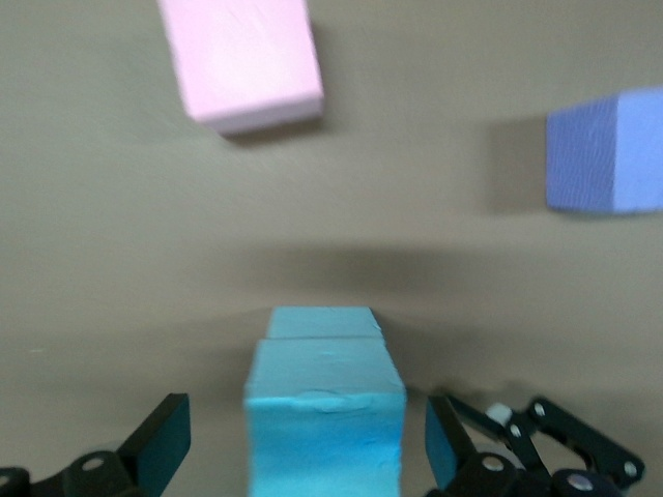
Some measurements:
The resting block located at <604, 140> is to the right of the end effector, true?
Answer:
Yep.
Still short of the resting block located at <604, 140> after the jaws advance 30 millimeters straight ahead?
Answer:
Yep.
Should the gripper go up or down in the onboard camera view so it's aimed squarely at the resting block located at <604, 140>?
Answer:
Up.
